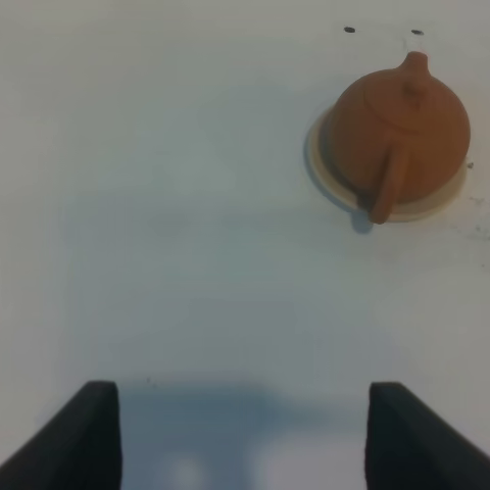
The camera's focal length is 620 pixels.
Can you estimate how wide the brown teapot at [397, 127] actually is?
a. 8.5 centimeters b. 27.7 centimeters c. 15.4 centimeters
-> a. 8.5 centimeters
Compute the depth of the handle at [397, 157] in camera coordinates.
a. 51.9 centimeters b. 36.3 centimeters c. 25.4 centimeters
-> b. 36.3 centimeters
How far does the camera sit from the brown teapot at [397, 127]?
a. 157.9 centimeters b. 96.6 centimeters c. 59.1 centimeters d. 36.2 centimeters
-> d. 36.2 centimeters
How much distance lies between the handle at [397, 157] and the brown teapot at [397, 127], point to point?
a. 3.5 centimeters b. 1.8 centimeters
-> b. 1.8 centimeters
